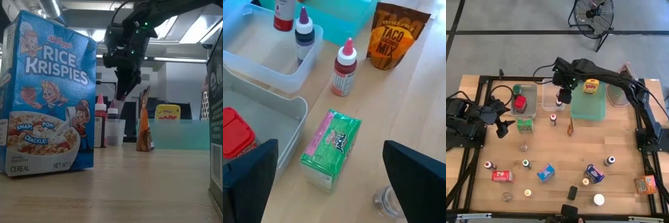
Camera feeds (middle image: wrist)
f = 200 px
Operator question: is the red box located at 229,132 on the right of the gripper?

Nope

how much distance between gripper fingers and the green box located at 330,145
Answer in a sentence.

The gap from the gripper tips to the green box located at 330,145 is around 9.4 centimetres.

how far till the fingertips are even with the red box located at 229,132
Answer in a sentence.

Along the tool axis, the red box located at 229,132 sits beyond the tool tip by 13.3 centimetres.

